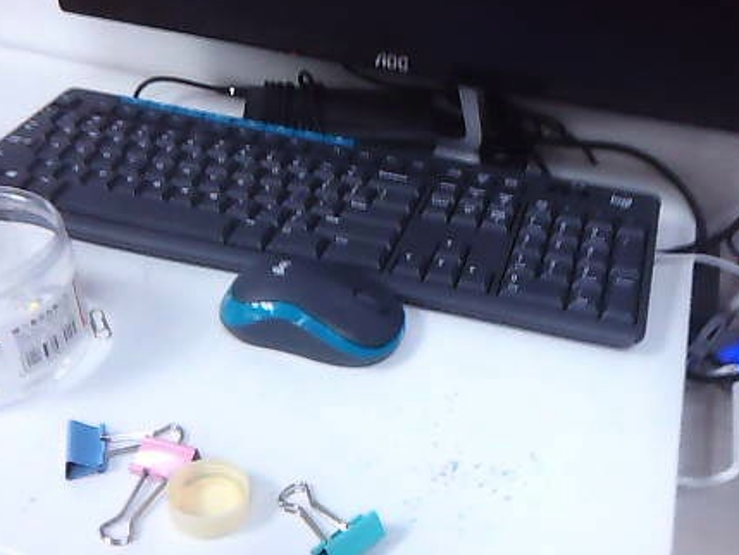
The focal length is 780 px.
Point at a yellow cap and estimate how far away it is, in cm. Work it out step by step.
Location: (207, 497)
Edges: (167, 498), (250, 498)
Size in the image = 250 - 167 = 83 px
Real size ~ 3.3 cm
Depth = focal length * real size / size in the image = 780 * 3.3 / 83 = 31.0 cm
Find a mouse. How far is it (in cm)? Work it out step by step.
Location: (310, 309)
Edges: (228, 288), (403, 332)
Size in the image = sqrt((403 - 228)**2 + (332 - 288)**2) = 180 px
Real size ~ 9.4 cm
Depth = focal length * real size / size in the image = 780 * 9.4 / 180 = 40.7 cm
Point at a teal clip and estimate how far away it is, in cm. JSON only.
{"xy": [343, 531], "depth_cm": 30.4}
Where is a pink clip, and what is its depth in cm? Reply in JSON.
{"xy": [162, 457], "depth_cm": 33.7}
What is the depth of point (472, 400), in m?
0.389
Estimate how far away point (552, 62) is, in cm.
49.1
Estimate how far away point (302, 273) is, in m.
0.406
